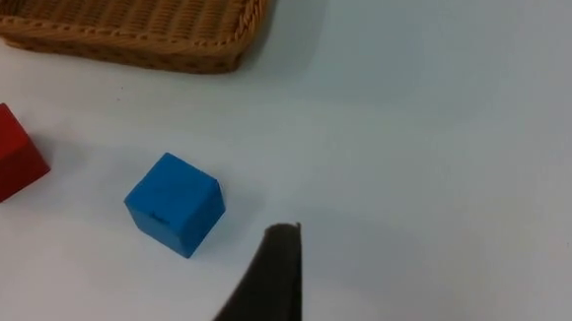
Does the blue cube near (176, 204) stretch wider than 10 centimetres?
No.
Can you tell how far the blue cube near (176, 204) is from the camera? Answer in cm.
I'd estimate 43.2 centimetres.
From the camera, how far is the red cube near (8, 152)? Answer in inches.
About 18.2 inches.
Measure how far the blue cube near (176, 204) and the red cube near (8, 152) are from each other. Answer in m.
Around 0.141 metres.
